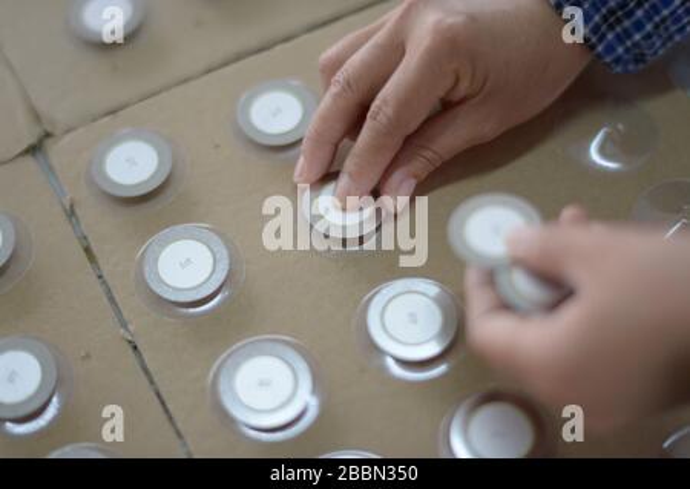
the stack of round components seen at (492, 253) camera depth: 51.7 centimetres
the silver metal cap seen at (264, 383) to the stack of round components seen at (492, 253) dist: 11.4 centimetres
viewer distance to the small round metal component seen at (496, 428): 51.0 centimetres
